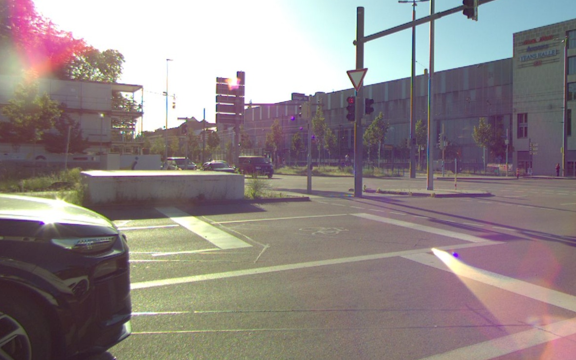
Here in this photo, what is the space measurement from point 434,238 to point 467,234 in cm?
79

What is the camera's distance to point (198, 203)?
12574mm

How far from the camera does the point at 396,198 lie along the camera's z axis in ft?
46.8

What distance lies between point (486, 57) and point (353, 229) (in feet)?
246

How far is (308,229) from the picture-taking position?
8848 mm

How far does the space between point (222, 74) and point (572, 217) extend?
85.6ft

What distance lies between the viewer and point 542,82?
216 ft

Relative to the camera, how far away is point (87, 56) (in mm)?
65148

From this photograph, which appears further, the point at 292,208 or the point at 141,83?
the point at 141,83

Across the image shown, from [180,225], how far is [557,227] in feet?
24.2

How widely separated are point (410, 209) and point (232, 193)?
499cm

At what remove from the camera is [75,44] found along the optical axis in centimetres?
6903

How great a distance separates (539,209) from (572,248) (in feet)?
18.0

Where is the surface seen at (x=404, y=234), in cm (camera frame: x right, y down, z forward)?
(205, 91, 838)

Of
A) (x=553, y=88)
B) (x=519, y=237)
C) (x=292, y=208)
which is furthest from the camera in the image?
(x=553, y=88)

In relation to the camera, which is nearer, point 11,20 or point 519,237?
point 519,237

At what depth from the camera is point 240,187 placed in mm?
15639

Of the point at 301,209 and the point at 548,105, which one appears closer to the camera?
the point at 301,209

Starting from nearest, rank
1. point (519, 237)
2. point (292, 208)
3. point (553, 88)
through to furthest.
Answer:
point (519, 237), point (292, 208), point (553, 88)

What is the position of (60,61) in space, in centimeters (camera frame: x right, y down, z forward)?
(-2899, -1460, 6417)

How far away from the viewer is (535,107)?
67.0m

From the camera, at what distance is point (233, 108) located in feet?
109

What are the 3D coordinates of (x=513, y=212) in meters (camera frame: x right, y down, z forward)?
(5.69, 0.79, 11.70)
